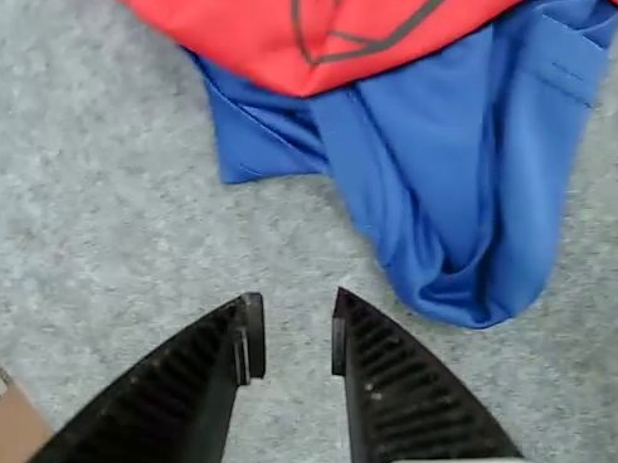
depth at the spot at pixel (x=452, y=350):
9.9 inches
the blue shirt at (x=465, y=172) distance from lens:
8.5 inches
which nearer the spot at pixel (x=1, y=8) or the spot at pixel (x=524, y=355):
the spot at pixel (x=1, y=8)
depth of the spot at pixel (x=404, y=27):
7.9 inches
the spot at pixel (x=56, y=147) observed depth:
9.2 inches
the spot at pixel (x=439, y=303) depth (from camera):
9.2 inches
the spot at pixel (x=199, y=82) distance from lens:
8.9 inches
